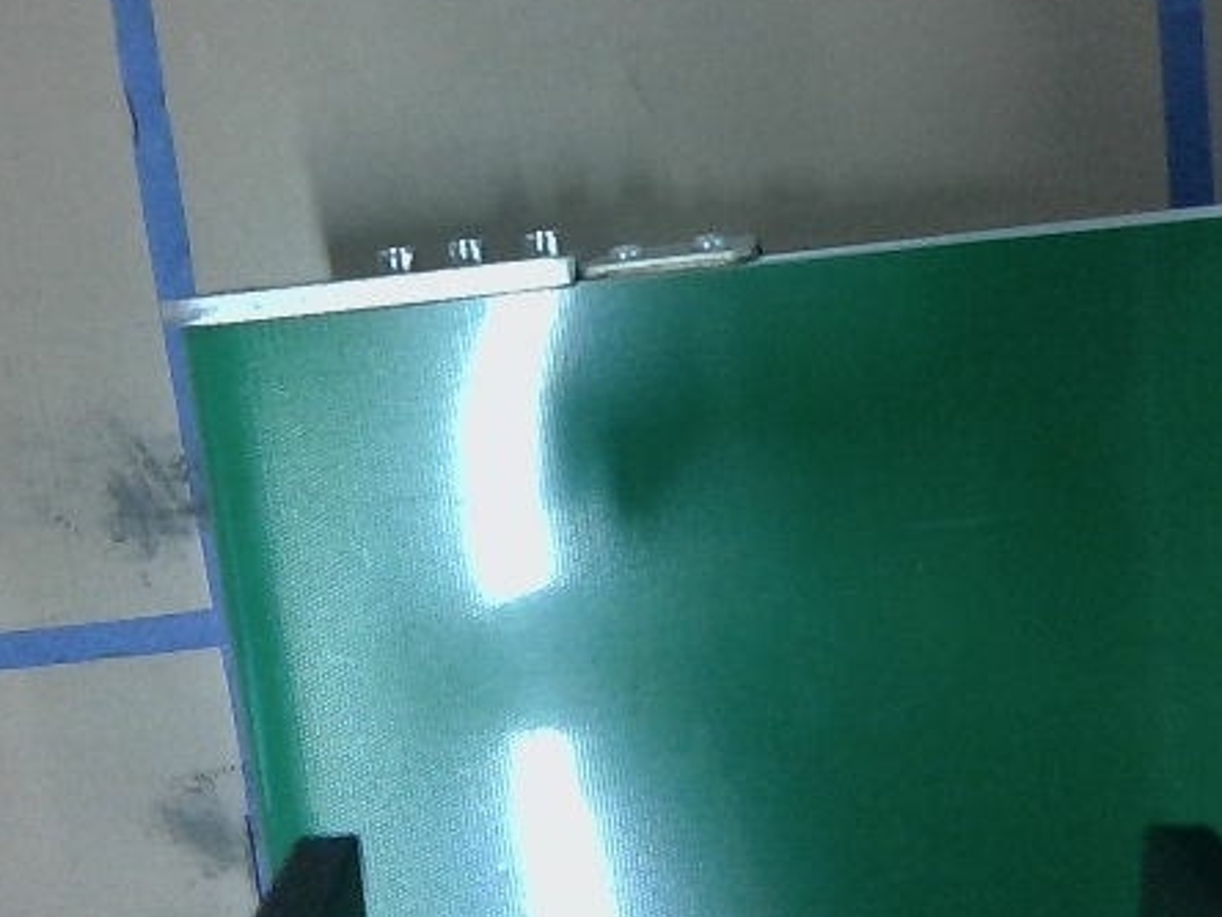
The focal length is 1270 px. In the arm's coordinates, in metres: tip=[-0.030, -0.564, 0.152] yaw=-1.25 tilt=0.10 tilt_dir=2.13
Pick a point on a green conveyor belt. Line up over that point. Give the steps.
Green conveyor belt: at (749, 640)
Where the gripper would land: (753, 645)
Gap right in the picture ≈ -0.001 m
Gap up in the picture ≈ 0.000 m
Picture right, in the arm's axes = (cos(yaw), sin(yaw)) = (cos(-1.25), sin(-1.25)) = (0.315, -0.949)
Picture up, in the arm's axes = (-sin(yaw), cos(yaw)) = (0.949, 0.315)
Move = gap right × picture right + gap up × picture up = -0.001 × (0.315, -0.949) + 0.000 × (0.949, 0.315) = (0.000, 0.001) m
Goal = tip + move = (-0.030, -0.564) + (0.000, 0.001) = (-0.030, -0.563) m
Length of the move = √(0.000² + 0.001²) = 0.001 m
Lined up before moving (within 0.02 m)? 0.001 < 0.02, so yes
